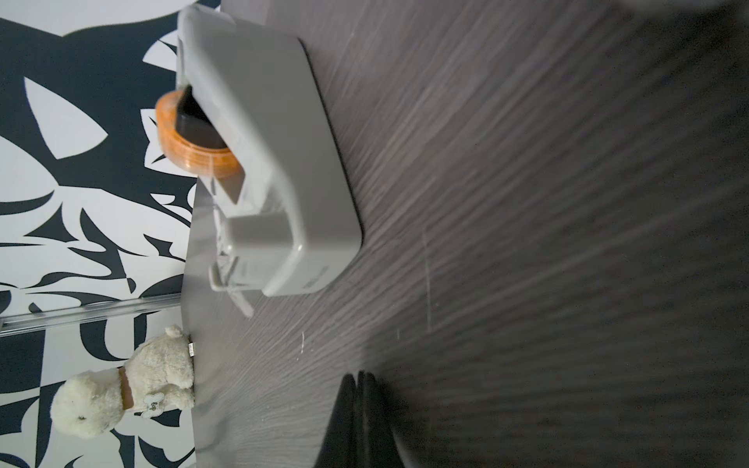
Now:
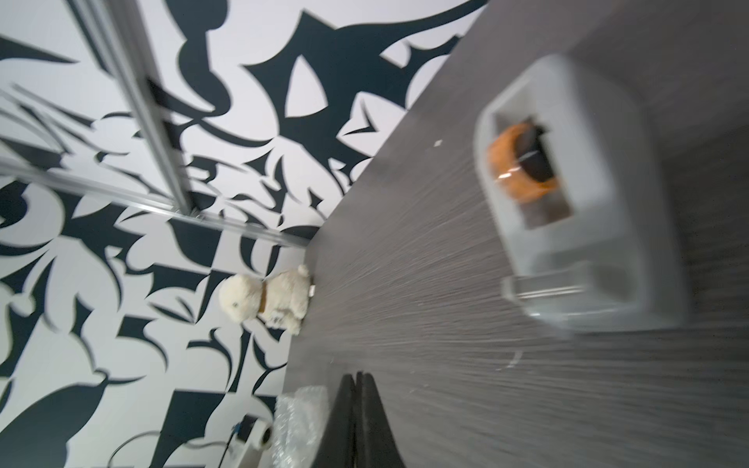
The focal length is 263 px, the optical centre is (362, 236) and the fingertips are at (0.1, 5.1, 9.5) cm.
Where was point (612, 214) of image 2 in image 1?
[261, 159]
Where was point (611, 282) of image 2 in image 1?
[270, 231]
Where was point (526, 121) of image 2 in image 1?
[186, 84]
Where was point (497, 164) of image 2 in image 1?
[170, 141]
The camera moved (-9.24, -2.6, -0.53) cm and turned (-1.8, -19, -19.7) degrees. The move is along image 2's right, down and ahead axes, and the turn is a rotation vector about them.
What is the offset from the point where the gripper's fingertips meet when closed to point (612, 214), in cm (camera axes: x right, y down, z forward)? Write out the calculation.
Match in image 1: (261, 159)
Lens distortion: small
Corrected for the turn = (261, 159) rotated by (1.8, 19, 19.7) degrees = (382, 140)
Parallax in x = 382 − 612 = -230 px
Pixels from centre = 382 − 362 = 20 px
Depth = (focal length × move right − pixels from centre × move ahead) / parallax = (263 × (-9.24) − 20 × (-0.53)) / (-230) = (-2430.12 − (-10.6)) / (-230) = -2419.52 / (-230) = 10.5 cm
Right of the camera = (x − centre x) × depth / focal length = (612 − 362) × 10.5 / 263 = 10.0 cm
Down from the camera = (y − centre y) × depth / focal length = (214 − 236) × 10.5 / 263 = -0.9 cm
Offset = (right, down, depth) − fingertips = (10.0, -0.9, 10.5) − (0.1, 5.1, 9.5) = (9.9, -6.0, 1.0) cm
Would the fingertips close on that exact spot? no
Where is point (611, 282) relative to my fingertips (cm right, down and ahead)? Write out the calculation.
Match in image 1: (270, 231)
Lens distortion: small
Corrected for the turn = (270, 231) rotated by (1.8, 19, 19.7) degrees = (367, 209)
Parallax in x = 367 − 611 = -244 px
Pixels from centre = 367 − 362 = 5 px
Depth = (focal length × move right − pixels from centre × move ahead) / parallax = (263 × (-9.24) − 5 × (-0.53)) / (-244) = (-2430.12 − (-2.65)) / (-244) = -2427.47 / (-244) = 9.9 cm
Right of the camera ≈ 9.4 cm
Down from the camera ≈ 1.6 cm
Offset = (right, down, depth) − fingertips = (9.4, 1.6, 9.9) − (0.1, 5.1, 9.5) = (9.3, -3.5, 0.4) cm
Would the fingertips close on that exact spot? no
